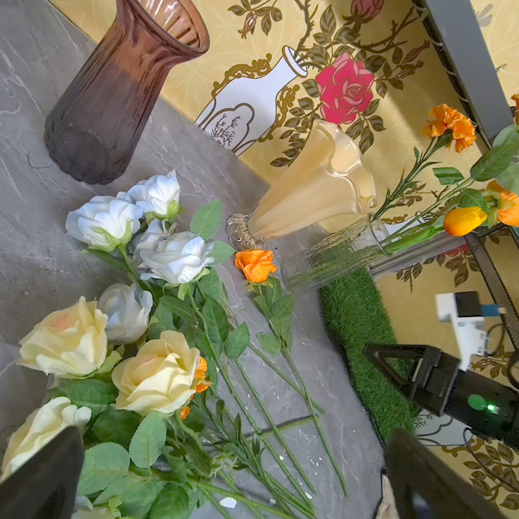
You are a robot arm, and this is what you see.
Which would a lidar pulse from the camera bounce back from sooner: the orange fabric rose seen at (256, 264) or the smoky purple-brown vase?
the smoky purple-brown vase

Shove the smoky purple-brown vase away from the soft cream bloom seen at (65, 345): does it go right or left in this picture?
right

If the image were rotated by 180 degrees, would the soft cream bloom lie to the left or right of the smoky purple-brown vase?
right

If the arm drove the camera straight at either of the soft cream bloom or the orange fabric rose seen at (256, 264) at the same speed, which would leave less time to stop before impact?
the soft cream bloom

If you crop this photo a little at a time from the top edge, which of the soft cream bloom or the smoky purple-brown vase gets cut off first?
the smoky purple-brown vase

